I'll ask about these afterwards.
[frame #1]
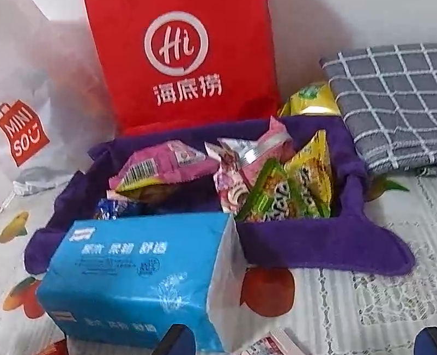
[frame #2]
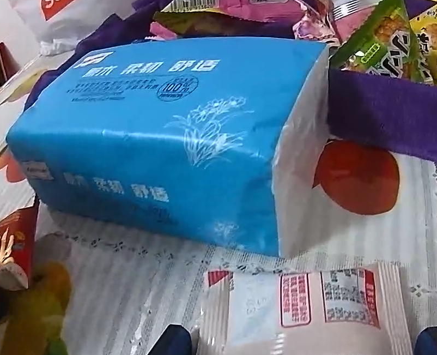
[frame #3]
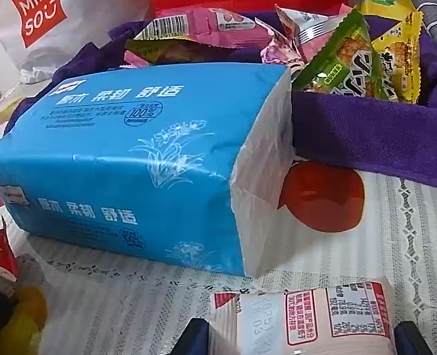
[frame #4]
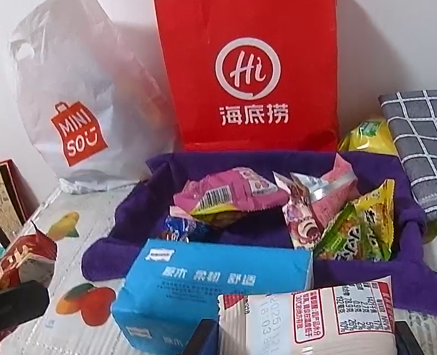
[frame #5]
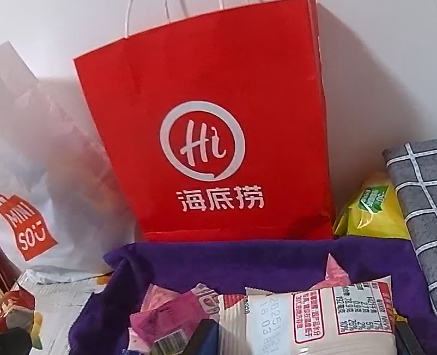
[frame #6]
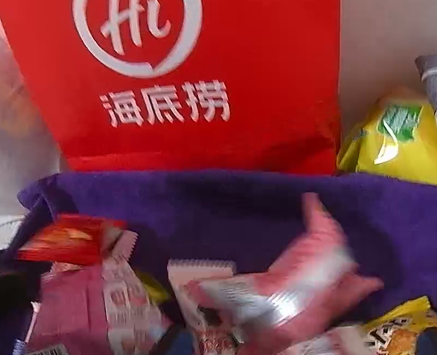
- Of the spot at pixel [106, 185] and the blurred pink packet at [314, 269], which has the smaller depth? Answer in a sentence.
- The blurred pink packet at [314, 269] sits closer.
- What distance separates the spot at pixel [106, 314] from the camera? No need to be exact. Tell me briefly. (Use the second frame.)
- Looks like 13 cm.
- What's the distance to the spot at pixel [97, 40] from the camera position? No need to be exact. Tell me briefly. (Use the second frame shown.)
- About 30 cm.
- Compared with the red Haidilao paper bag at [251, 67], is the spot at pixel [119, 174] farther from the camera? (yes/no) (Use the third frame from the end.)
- yes
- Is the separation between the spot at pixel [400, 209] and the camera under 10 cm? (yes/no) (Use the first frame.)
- no
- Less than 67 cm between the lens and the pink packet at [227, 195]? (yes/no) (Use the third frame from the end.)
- yes
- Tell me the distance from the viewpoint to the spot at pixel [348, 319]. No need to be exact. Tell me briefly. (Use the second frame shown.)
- Around 9 cm.
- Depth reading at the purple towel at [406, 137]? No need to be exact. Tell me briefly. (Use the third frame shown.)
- Close to 15 cm.
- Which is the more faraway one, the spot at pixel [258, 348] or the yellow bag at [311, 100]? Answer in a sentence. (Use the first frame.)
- The yellow bag at [311, 100] lies farther out.
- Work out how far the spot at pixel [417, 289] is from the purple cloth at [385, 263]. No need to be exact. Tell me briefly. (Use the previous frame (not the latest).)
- Approximately 5 cm.
